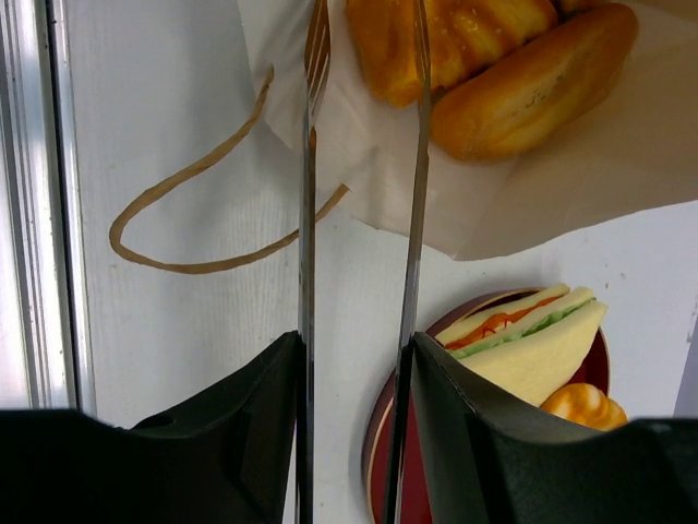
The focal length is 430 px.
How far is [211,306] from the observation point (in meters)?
0.285

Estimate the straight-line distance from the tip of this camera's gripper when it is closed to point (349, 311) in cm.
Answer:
18.4

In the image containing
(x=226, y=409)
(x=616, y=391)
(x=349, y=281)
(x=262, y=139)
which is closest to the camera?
(x=226, y=409)

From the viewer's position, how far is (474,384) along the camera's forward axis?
9.2cm

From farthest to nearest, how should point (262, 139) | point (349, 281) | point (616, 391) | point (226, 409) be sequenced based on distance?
point (616, 391)
point (349, 281)
point (262, 139)
point (226, 409)

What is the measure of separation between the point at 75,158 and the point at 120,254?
0.190 feet

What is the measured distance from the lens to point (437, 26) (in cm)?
25.5

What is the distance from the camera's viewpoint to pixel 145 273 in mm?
262

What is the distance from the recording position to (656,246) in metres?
0.493

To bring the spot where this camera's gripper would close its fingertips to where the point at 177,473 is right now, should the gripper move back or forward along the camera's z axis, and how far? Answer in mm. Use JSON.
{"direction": "back", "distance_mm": 102}

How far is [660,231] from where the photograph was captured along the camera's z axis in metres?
0.489

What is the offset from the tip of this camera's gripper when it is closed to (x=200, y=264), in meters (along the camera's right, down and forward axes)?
(-0.100, -0.021, 0.126)

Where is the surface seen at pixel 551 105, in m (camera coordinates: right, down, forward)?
(0.125, -0.105, 0.275)

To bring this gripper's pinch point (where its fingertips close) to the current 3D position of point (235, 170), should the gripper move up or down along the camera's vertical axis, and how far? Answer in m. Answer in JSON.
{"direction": "up", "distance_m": 0.080}

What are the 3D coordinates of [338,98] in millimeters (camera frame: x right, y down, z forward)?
(-13, -111, 280)

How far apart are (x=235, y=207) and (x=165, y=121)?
64 mm

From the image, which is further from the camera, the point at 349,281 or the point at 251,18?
the point at 349,281

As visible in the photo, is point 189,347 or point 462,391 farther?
point 189,347

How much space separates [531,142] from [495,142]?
1.05 inches

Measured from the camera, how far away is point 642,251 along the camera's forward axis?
48.4 cm

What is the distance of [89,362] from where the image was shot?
260 millimetres

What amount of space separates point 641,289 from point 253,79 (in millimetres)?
487

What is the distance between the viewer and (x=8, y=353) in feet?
0.781

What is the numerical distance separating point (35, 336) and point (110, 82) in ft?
0.490

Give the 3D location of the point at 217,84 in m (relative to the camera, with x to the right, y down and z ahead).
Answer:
(-0.084, -0.110, 0.255)

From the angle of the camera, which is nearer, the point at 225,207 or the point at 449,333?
the point at 225,207

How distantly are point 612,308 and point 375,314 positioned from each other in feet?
1.013
